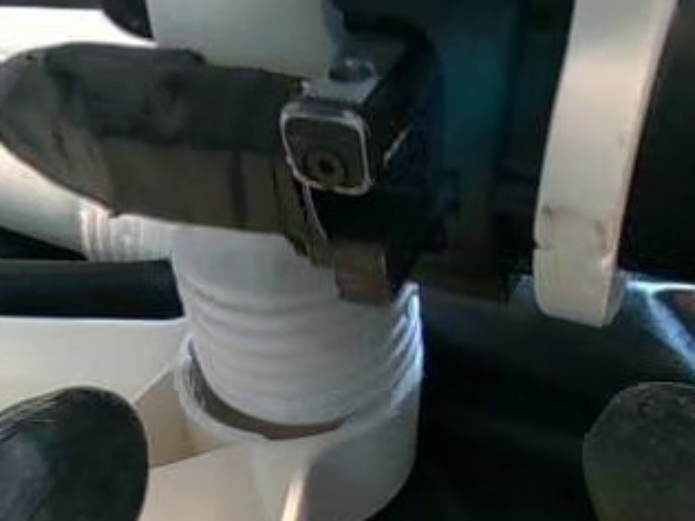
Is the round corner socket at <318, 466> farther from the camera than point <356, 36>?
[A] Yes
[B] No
[A] Yes
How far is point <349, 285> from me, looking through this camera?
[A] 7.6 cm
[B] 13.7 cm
[B] 13.7 cm
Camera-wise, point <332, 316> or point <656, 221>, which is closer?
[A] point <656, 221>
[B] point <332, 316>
[A] point <656, 221>
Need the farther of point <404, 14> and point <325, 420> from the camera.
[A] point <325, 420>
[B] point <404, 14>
[A] point <325, 420>
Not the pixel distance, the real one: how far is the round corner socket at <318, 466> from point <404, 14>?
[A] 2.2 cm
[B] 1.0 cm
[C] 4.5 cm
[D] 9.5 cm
[D] 9.5 cm
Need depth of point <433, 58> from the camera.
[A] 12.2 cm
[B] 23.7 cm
[A] 12.2 cm
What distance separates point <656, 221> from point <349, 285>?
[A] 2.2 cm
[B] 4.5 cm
[B] 4.5 cm
